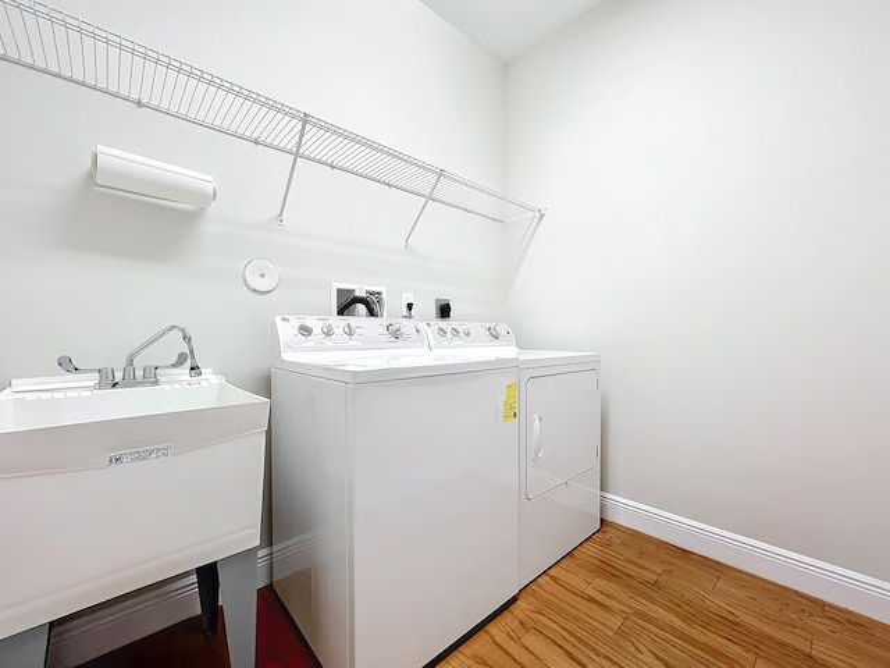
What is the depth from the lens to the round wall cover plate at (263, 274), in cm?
147.7
